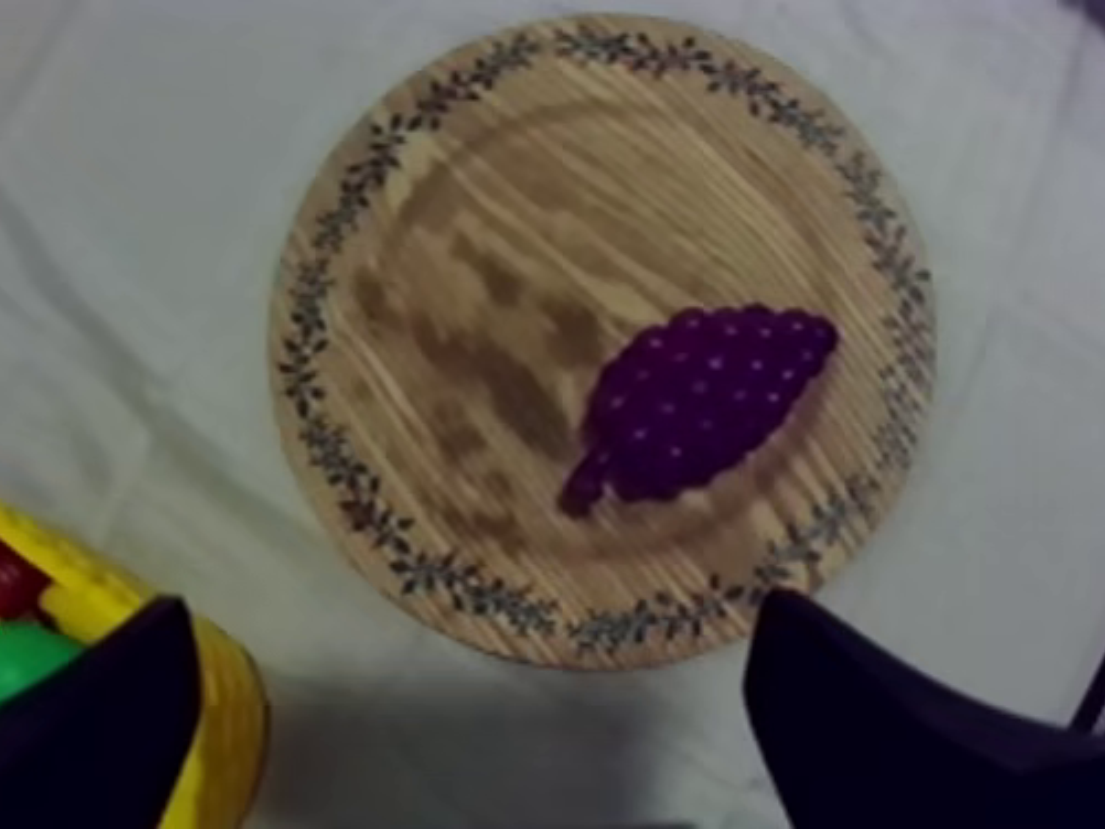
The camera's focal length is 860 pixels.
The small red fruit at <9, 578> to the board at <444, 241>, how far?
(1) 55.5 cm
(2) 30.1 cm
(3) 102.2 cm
2
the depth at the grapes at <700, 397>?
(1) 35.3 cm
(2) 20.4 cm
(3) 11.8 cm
1
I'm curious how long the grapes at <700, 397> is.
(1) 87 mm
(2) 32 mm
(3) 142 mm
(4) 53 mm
3
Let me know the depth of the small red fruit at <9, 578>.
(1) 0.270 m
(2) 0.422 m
2
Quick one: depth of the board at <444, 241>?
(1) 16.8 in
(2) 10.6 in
1
